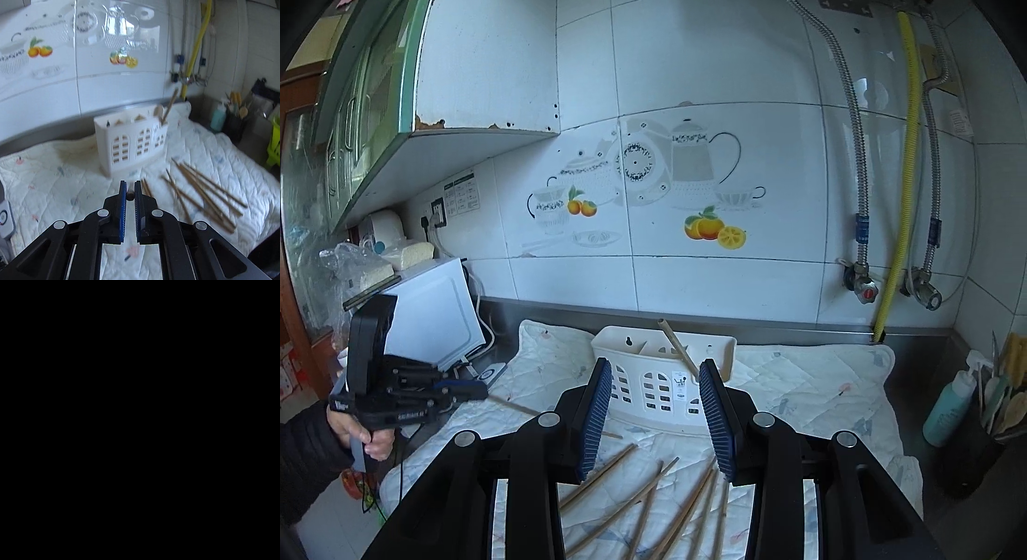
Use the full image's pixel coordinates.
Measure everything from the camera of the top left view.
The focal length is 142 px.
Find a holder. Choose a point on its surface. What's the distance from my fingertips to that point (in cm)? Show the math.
Where the fingertips would meet: pixel (131, 185), depth ~ 13.1 cm
Holder: pixel (130, 145), depth ~ 31.9 cm
Ahead = object depth - fingertip depth = 31.9 - 13.1 = 18.8 cm
Right of the fingertips ~ -0.2 cm
Down from the fingertips ~ -4.2 cm
Total distance = sqrt(ahead**2 + right**2 + down**2) = sqrt(18.8**2 + (-0.2)**2 + (-4.2)**2) = 19.3 cm
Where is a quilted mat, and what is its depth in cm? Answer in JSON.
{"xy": [56, 182], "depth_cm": 32.3}
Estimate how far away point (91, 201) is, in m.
0.289
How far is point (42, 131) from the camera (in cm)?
32.6
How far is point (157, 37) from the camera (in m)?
0.371
